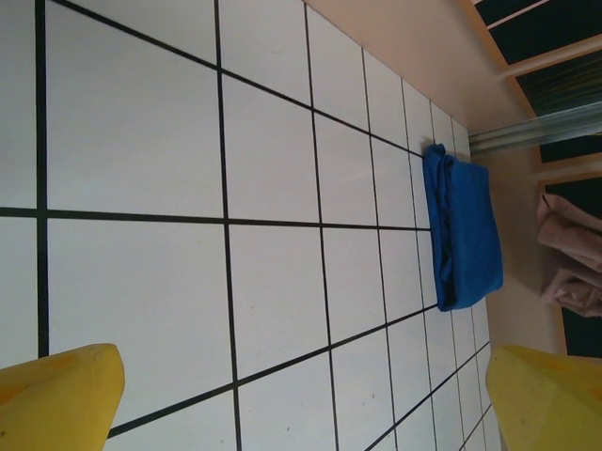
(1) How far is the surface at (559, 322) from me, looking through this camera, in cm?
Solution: roughly 66.1 cm
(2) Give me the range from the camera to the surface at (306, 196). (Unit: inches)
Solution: roughly 11.8 in
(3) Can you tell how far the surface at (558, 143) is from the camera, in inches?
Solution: roughly 26.5 in
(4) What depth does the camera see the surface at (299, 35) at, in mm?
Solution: roughly 314 mm
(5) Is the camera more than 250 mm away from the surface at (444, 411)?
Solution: yes
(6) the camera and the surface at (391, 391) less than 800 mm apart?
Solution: yes
